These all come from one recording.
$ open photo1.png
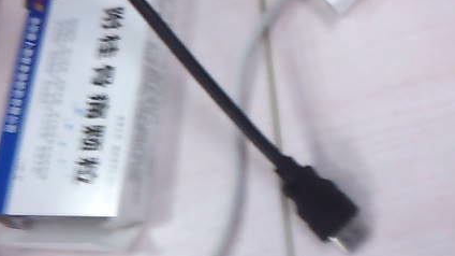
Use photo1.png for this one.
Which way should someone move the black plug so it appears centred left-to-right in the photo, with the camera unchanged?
left

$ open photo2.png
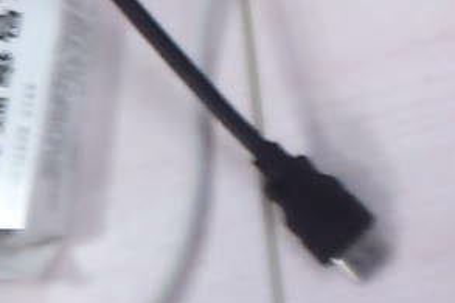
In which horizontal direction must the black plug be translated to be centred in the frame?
left

